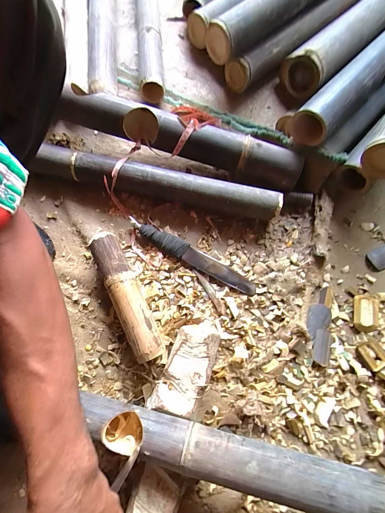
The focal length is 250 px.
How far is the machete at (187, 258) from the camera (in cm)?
50.3
